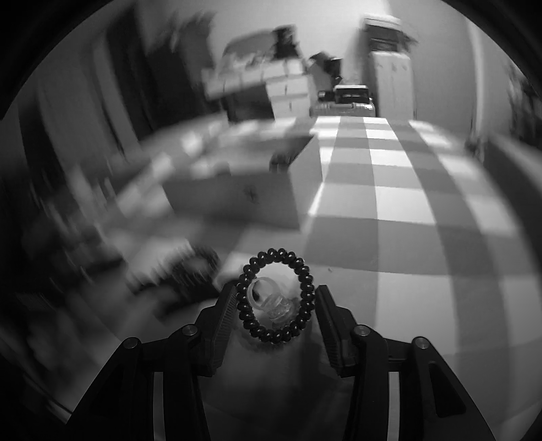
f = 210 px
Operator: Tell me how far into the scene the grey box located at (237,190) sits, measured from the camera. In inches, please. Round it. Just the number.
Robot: 8
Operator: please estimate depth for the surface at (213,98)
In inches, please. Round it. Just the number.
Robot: 67
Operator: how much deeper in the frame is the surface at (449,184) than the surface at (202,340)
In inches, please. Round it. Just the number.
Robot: 5
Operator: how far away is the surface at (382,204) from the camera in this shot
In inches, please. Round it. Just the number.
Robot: 8
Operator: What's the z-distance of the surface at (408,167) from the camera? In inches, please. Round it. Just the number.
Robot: 10
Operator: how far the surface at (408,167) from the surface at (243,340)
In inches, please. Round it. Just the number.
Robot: 12
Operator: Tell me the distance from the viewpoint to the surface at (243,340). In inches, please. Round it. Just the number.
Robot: 5
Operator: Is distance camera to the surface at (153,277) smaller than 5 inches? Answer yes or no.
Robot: no
